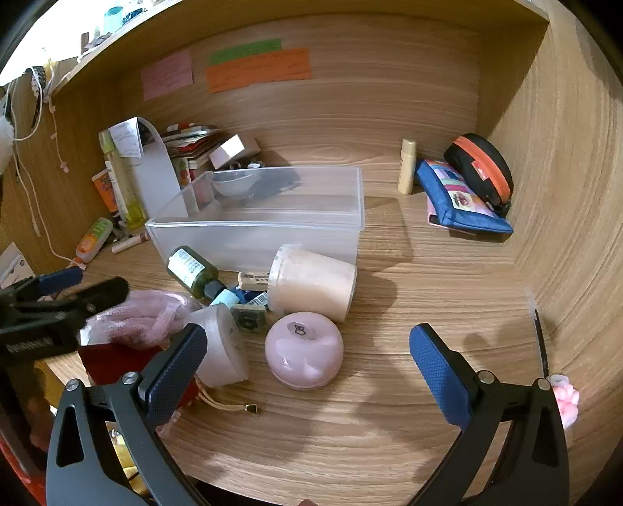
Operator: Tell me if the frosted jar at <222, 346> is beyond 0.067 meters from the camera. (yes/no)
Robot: yes
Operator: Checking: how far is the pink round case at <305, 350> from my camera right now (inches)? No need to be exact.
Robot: 6 inches
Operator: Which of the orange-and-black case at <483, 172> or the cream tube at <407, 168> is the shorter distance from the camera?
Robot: the orange-and-black case
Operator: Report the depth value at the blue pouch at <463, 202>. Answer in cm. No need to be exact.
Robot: 27 centimeters
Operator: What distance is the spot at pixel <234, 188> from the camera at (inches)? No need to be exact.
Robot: 16 inches
